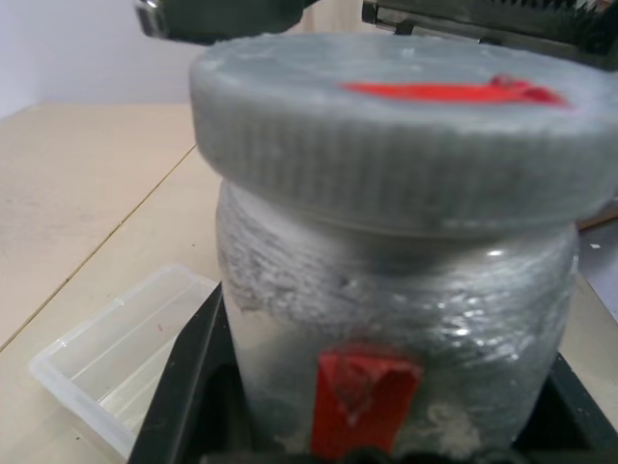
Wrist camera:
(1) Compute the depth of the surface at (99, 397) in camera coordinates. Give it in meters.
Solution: 0.203
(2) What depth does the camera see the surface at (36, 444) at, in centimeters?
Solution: 18.5
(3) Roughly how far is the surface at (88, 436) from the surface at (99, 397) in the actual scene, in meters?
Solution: 0.021
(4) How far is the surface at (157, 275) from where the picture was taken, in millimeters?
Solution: 240
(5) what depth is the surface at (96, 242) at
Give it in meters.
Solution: 0.321
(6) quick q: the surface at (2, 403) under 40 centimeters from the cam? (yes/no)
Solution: yes
